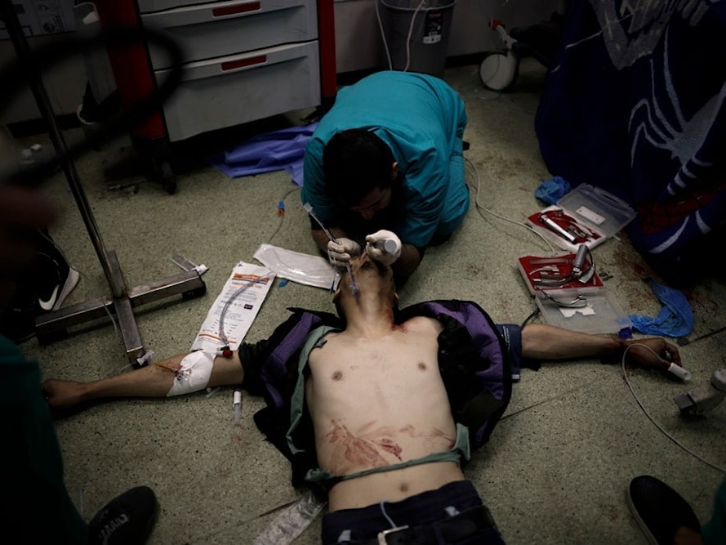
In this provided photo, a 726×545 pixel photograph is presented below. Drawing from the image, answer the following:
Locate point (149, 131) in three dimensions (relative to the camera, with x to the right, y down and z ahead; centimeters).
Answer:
(-87, -57, 214)

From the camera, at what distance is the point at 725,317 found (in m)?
1.82

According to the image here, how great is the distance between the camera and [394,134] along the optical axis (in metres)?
1.66

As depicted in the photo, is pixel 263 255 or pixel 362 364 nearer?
pixel 362 364

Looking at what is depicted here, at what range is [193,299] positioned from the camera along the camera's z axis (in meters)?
1.84

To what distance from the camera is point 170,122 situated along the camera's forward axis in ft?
7.14

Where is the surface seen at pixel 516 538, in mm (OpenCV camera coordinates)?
(370, 641, 1268)

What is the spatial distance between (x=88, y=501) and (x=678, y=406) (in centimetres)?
162

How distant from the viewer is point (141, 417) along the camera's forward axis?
1495mm

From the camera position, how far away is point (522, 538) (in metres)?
1.27

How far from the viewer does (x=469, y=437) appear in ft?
4.49

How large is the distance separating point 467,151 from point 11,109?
2196mm

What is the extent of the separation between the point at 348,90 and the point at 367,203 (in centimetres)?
70

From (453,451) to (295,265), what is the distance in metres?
1.01

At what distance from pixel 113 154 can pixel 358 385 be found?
1911mm

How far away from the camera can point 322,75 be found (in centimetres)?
245

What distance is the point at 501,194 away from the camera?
7.71 ft

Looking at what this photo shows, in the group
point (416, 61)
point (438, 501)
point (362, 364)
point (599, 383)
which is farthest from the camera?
point (416, 61)

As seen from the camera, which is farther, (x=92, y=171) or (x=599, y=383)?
(x=92, y=171)

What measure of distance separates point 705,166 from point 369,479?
59.1 inches

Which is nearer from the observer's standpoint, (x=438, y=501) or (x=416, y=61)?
(x=438, y=501)

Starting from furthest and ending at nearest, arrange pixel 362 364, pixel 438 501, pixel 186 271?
pixel 186 271 → pixel 362 364 → pixel 438 501

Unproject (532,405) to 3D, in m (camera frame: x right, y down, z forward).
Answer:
(0.50, 0.39, 1.55)
